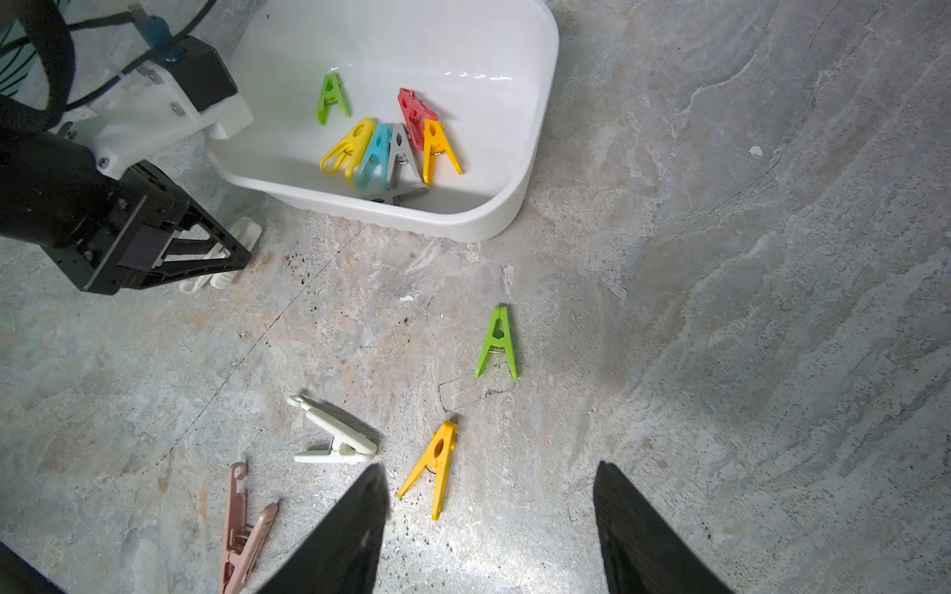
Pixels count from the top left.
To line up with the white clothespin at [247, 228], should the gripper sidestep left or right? Left.
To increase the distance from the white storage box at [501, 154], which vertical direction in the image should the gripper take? Down.
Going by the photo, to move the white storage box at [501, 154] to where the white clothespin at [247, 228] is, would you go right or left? Left.
